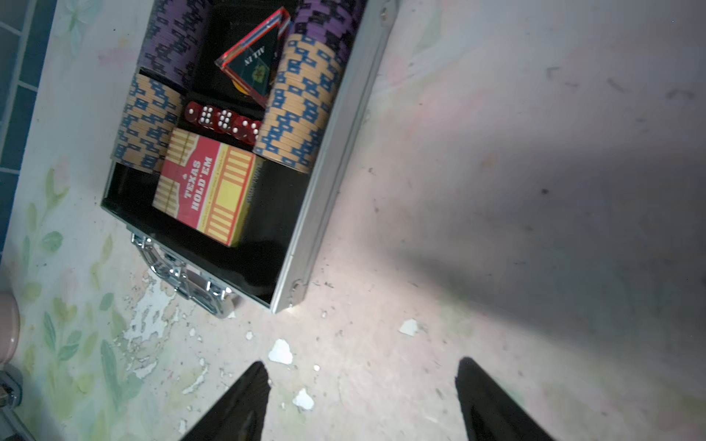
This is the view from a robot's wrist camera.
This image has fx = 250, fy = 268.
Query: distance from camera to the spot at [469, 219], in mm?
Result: 148 millimetres
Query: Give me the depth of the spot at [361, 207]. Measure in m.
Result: 0.172 metres
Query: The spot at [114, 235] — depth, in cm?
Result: 26.7 centimetres
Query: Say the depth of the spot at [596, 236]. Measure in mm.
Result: 127 millimetres
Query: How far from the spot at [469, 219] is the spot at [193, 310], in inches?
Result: 9.3 inches
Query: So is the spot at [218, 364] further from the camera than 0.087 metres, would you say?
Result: yes
